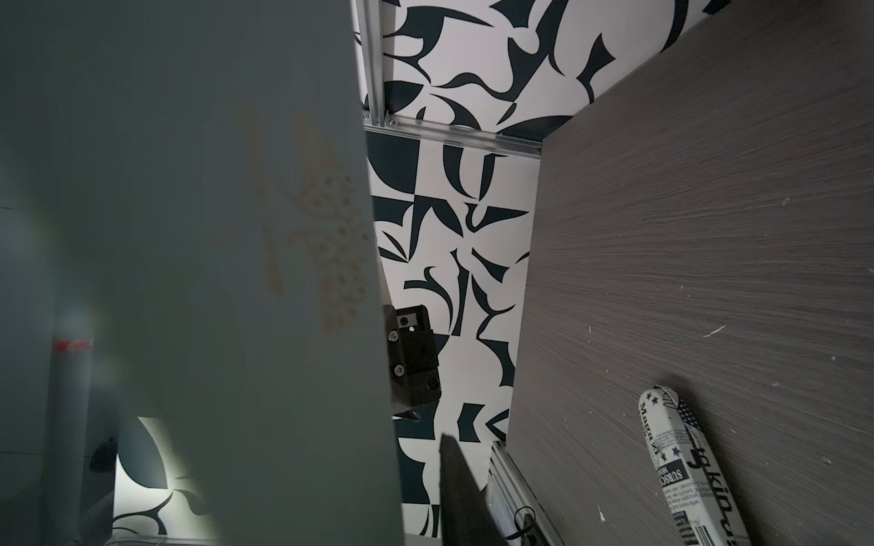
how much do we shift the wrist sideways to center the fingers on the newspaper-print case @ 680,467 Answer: 24.7 centimeters to the right.
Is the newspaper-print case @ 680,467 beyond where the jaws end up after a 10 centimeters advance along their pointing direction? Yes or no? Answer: Yes.
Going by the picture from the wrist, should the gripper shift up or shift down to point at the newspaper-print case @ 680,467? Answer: Down.
